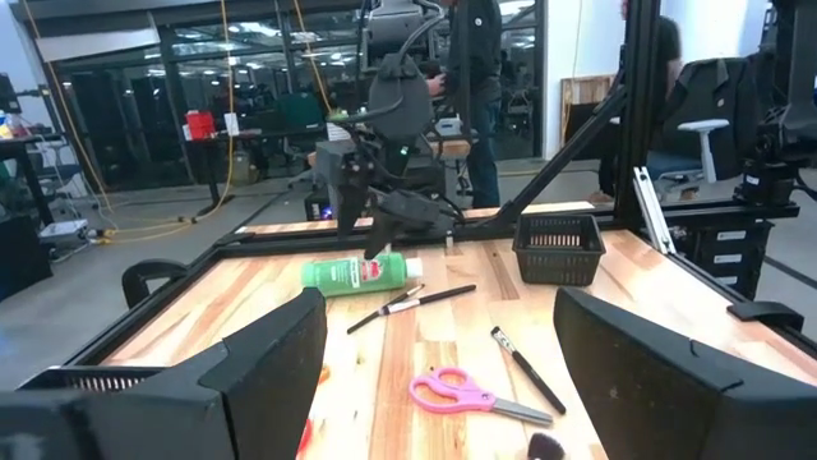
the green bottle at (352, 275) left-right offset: 3 in to the left.
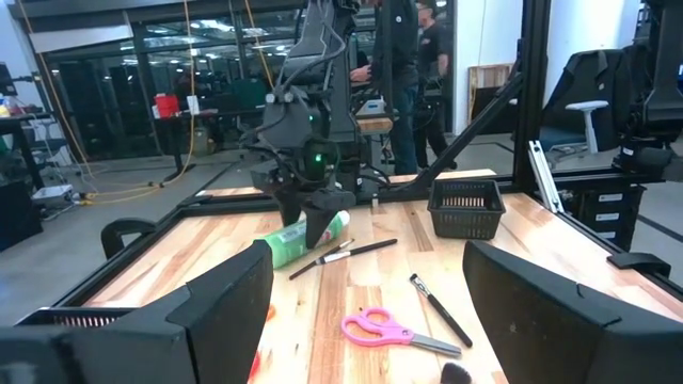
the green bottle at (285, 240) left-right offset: 4 in to the left.
